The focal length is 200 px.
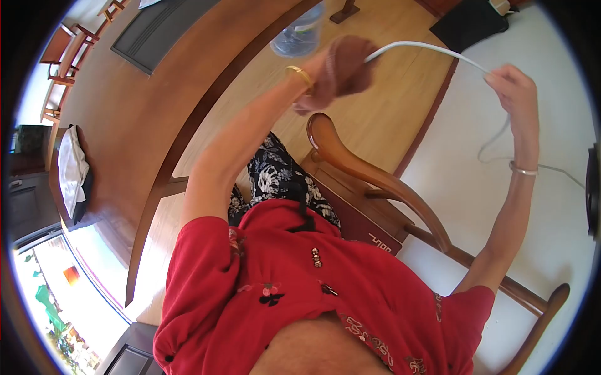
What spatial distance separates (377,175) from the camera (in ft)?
1.105

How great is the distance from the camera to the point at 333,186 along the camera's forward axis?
58.3cm

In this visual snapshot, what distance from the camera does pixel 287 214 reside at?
1.264 ft

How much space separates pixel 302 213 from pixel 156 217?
0.353 meters

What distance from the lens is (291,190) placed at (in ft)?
1.578

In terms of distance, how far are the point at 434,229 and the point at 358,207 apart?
268 millimetres

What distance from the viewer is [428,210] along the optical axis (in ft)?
1.194

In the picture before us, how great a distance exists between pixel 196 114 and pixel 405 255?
0.748 m

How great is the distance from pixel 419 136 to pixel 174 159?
3.887 ft

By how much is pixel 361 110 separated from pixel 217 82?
0.856 m

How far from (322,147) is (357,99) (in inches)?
31.28

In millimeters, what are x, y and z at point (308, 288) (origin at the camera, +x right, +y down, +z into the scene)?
(2, 100, 180)

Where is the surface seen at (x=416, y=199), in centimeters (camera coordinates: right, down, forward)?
(23.0, 1.7, 35.8)

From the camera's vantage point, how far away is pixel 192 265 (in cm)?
15.1

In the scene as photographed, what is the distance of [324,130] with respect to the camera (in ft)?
1.049

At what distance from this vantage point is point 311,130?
32.8 cm

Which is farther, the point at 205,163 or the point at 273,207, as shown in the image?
the point at 273,207

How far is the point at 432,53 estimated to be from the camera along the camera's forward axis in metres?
0.955

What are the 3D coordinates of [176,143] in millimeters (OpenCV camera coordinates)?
(-259, -96, 316)
